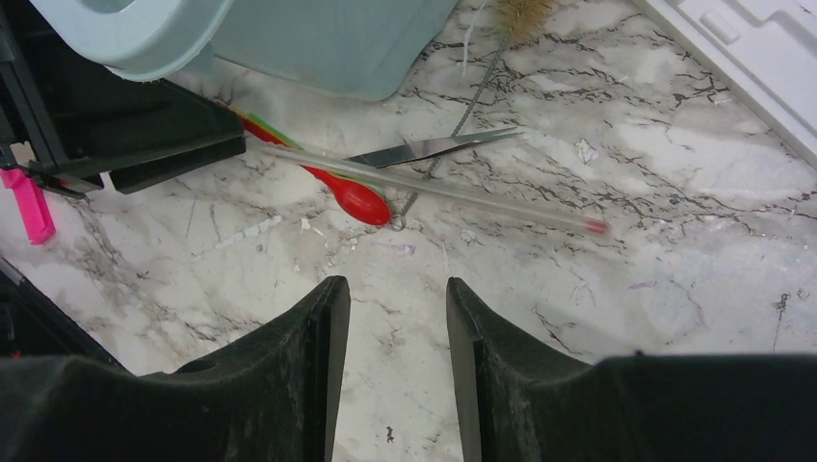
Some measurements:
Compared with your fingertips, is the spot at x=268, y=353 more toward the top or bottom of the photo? Bottom.
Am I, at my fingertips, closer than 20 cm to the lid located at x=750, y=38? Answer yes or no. Yes.
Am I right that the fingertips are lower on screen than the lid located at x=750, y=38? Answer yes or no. Yes.
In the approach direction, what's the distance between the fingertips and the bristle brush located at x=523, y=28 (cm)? 12.5 cm.
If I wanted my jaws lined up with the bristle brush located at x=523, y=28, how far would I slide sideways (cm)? Right: 6.0 cm.
